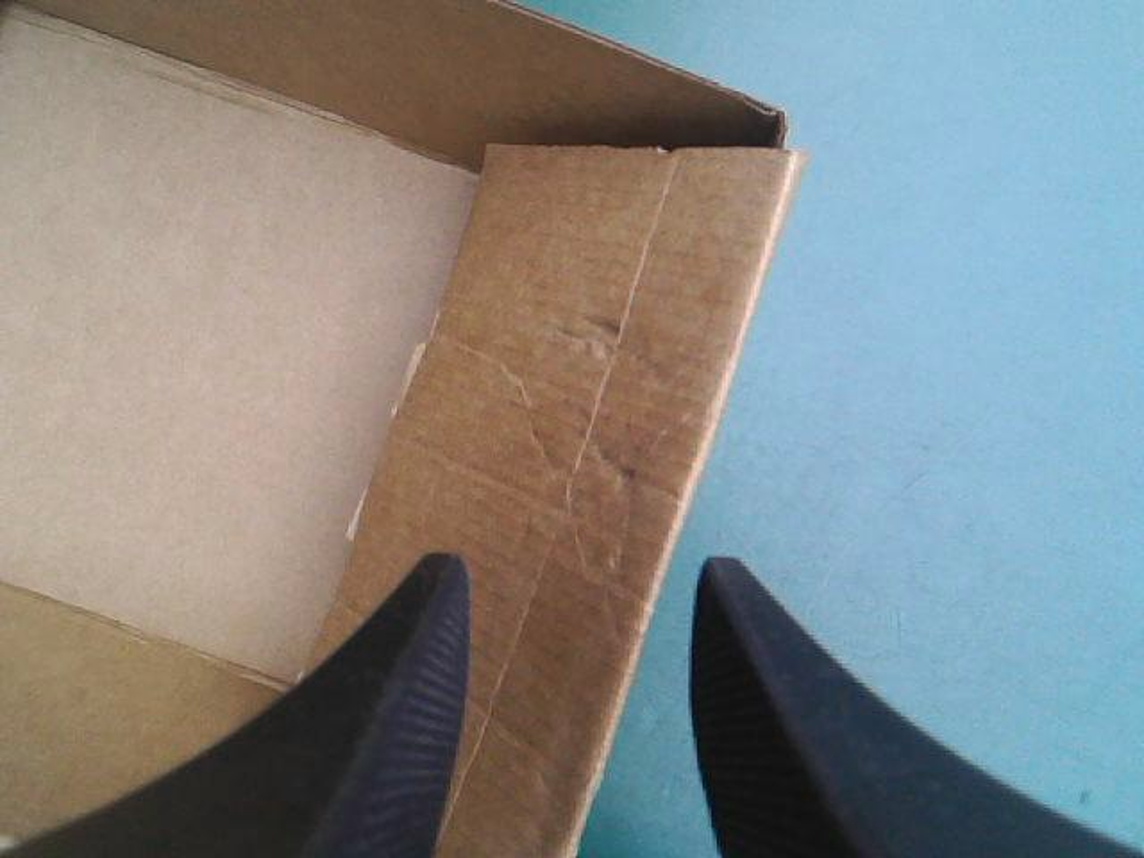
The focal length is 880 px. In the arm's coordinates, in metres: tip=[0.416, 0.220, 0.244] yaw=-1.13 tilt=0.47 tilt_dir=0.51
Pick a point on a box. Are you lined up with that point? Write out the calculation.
Box: pixel (431, 254)
Going straight down, the gripper lands at: (584, 575)
Error right in the picture ≈ -0.051 m
Error up in the picture ≈ 0.091 m
Picture right, in the arm's axes = (cos(yaw), sin(yaw)) = (cos(-1.13), sin(-1.13)) = (0.427, -0.904)
Picture up, in the arm's axes = (-sin(yaw), cos(yaw)) = (0.904, 0.427)
Move = error right * picture right + error up * picture up = -0.051 * (0.427, -0.904) + 0.091 * (0.904, 0.427) = (0.060, 0.085) m
Target = tip + move = (0.416, 0.220) + (0.060, 0.085) = (0.476, 0.305) m
Length of the move = sqrt(0.060^2 + 0.085^2) = 0.104 m
Lined up (within 0.02 m)? 0.104 >= 0.02, so no
